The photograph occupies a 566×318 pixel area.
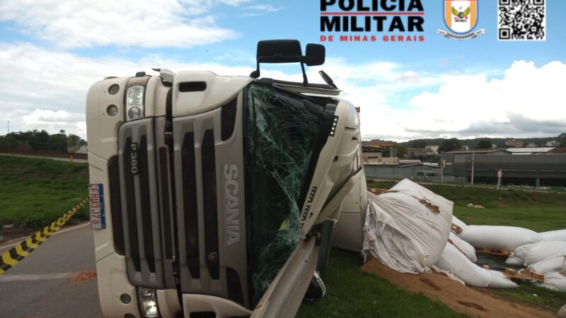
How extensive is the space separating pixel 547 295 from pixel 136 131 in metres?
8.03

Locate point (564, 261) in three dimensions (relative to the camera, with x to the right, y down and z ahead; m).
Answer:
(5.77, 2.11, 7.75)

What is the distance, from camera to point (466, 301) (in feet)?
17.8

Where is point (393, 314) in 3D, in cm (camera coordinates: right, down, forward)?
(126, 177, 430)

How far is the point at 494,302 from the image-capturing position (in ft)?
19.2

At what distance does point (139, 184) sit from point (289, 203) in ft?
3.06

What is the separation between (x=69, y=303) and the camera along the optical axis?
411 cm

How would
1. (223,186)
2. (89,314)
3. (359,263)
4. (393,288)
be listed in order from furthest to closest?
1. (359,263)
2. (393,288)
3. (89,314)
4. (223,186)

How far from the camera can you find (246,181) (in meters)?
2.24

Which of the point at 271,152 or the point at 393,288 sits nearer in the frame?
the point at 271,152

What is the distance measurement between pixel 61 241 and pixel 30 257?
49.0 inches

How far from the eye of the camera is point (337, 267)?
5.67 meters

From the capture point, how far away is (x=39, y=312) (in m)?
3.87

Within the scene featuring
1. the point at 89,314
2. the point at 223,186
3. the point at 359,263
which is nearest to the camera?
the point at 223,186

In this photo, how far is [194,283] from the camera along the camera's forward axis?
2264 mm

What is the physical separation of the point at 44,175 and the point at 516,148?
6721 centimetres

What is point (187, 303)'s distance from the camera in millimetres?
2270

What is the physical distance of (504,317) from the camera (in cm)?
511

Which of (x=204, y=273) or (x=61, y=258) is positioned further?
(x=61, y=258)

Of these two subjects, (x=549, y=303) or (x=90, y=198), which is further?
(x=549, y=303)

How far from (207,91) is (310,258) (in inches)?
74.7

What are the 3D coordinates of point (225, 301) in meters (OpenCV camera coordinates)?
(-0.34, 0.85, 2.26)

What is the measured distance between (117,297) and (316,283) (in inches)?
85.4
